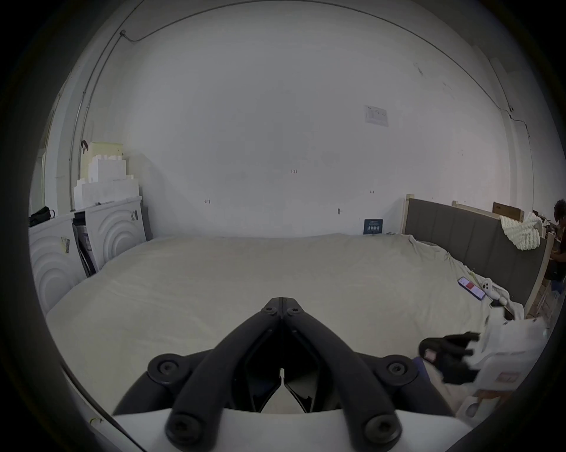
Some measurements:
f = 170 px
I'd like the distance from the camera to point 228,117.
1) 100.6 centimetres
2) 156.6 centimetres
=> 1)
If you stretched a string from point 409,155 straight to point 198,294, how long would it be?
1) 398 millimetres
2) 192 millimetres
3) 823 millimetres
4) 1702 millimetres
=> 4)
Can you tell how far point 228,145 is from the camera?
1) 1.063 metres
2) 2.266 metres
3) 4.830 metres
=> 1)
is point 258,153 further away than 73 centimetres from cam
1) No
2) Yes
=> 2)
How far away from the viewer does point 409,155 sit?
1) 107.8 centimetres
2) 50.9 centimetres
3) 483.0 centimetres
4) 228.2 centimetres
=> 1)
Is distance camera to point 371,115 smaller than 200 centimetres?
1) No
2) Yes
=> 2)
